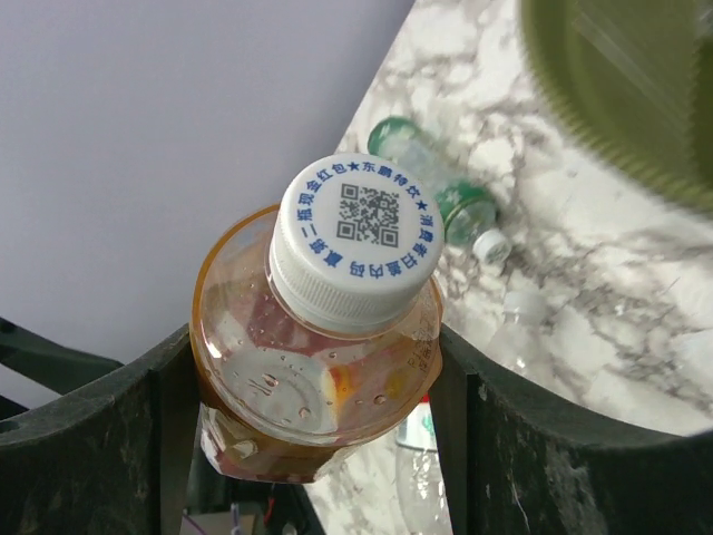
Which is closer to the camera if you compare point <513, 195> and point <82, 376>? Point <82, 376> is in front.
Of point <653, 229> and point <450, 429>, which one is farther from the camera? I think point <653, 229>.
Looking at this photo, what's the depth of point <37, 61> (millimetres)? 528 mm or so.
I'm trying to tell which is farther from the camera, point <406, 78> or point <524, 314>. Point <406, 78> is further.
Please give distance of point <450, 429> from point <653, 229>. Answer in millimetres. Roughly 336 mm.
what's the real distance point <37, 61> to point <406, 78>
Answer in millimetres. They're about 438 mm apart.
